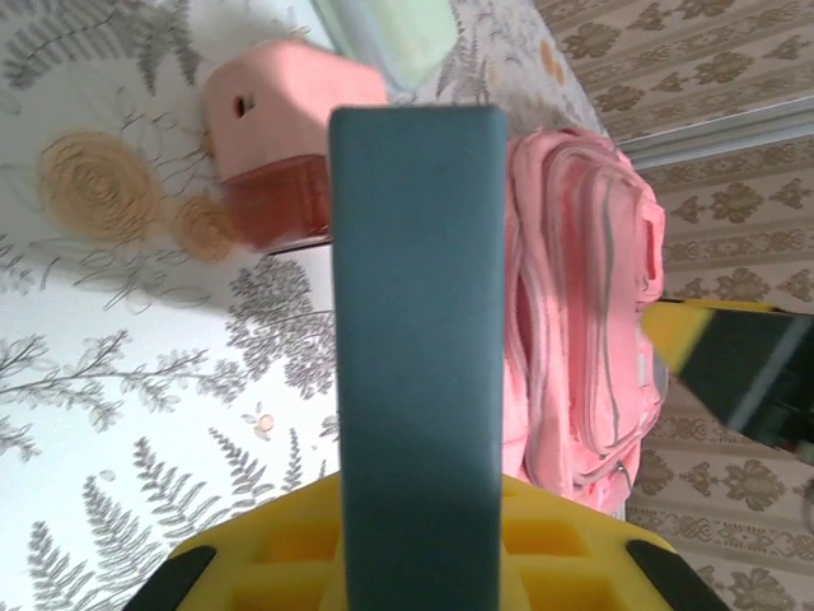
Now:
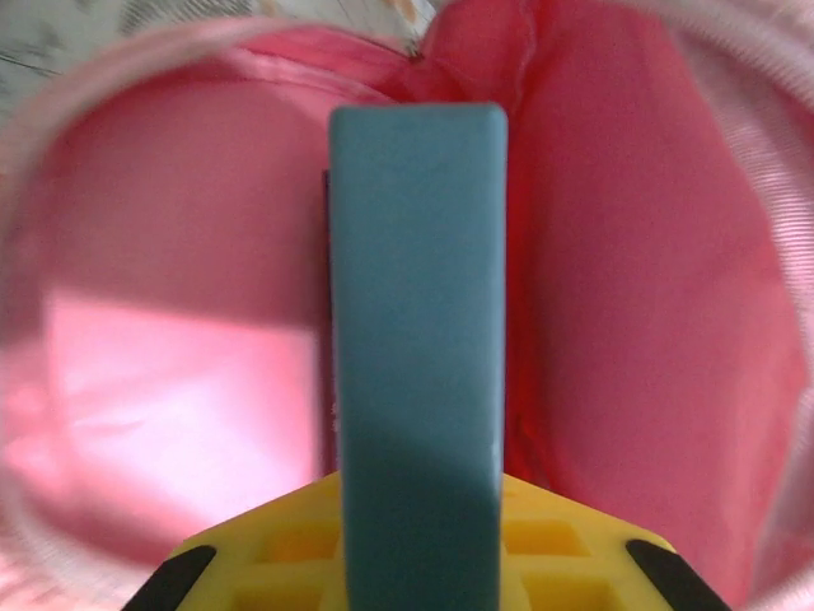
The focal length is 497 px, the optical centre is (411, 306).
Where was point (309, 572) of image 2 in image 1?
on the gripper
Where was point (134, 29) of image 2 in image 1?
[441, 91]
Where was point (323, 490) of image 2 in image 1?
on the gripper
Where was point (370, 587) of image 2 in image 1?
on the gripper
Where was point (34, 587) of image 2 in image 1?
hidden
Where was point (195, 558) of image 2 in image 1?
on the gripper
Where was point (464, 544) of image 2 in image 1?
on the gripper
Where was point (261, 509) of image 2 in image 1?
on the gripper
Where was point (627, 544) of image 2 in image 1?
on the gripper
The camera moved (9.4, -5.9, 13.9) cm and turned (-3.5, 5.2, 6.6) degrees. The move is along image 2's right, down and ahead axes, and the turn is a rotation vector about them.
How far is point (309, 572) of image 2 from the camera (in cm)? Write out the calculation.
Match in image 1: it moves with the camera, so can't triangulate
Depth by eye ≈ 5.8 cm
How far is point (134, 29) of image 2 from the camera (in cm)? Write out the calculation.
Match in image 1: (441, 91)
Lens distortion: small
Corrected for the turn = (441, 91) rotated by (3.5, -5.2, -6.6) degrees = (369, 54)
Disparity in x = 369 − 134 = 235 px
Pixels from centre = 369 − 411 = -42 px
Depth = (focal length × move right − pixels from centre × move ahead) / disparity = (497 × 9.4 − (-42) × 13.9) / 235 = (4671.8 − (-583.8)) / 235 = 5255.6 / 235 = 22.4 cm
